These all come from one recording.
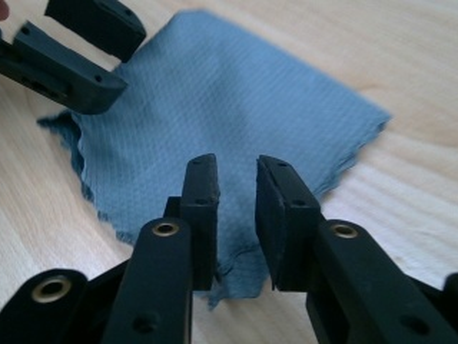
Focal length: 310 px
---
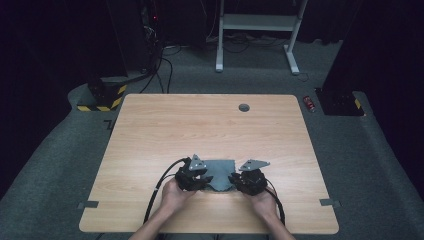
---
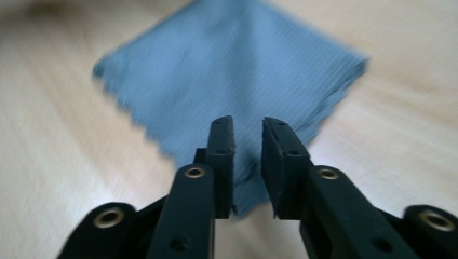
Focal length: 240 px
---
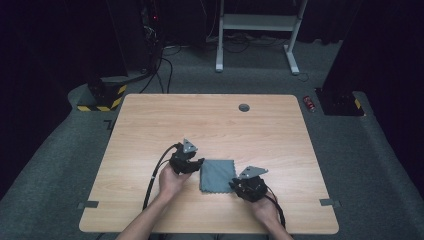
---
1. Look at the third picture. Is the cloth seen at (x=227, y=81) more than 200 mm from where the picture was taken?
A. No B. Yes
A
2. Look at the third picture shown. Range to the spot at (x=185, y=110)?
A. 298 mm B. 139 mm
B
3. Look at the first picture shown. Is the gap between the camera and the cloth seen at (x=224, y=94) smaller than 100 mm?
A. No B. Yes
A
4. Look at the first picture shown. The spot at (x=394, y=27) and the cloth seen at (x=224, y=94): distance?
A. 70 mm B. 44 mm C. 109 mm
C
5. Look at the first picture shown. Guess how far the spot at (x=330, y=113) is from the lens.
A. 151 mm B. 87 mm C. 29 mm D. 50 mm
A
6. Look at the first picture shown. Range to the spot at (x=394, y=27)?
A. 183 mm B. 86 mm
A
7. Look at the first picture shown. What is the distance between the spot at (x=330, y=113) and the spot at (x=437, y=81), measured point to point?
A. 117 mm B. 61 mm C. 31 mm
B
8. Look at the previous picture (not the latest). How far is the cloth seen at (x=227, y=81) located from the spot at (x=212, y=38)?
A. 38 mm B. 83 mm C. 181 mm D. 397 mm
A
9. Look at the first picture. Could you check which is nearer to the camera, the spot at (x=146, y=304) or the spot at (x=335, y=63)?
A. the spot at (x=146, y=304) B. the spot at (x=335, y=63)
A
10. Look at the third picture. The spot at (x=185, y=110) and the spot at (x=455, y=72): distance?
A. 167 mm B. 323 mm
A
